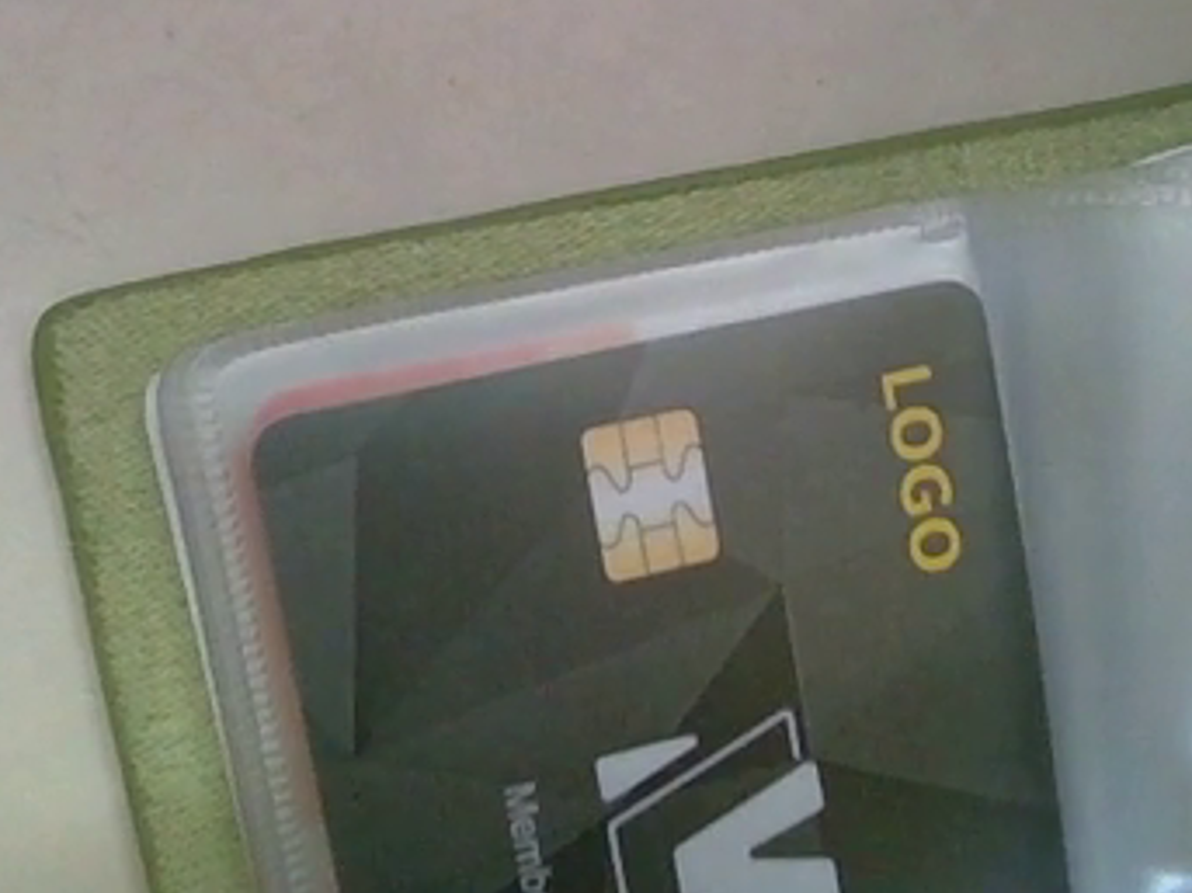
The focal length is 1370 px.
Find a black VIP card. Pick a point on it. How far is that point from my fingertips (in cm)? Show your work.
Where the fingertips would meet: at (563, 829), depth ≈ 9.4 cm
Black VIP card: at (658, 620), depth ≈ 9.6 cm
Forward = object depth - fingertip depth = 9.6 - 9.4 = 0.2 cm
Right of the fingertips ≈ 0.7 cm
Down from the fingertips ≈ -1.4 cm
Total distance = √(forward² + right² + down²) = √(0.2² + 0.7² + (-1.4)²) = 1.6 cm
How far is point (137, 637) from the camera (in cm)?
9.9
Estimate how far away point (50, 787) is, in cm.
9.9
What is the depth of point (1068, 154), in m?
0.113
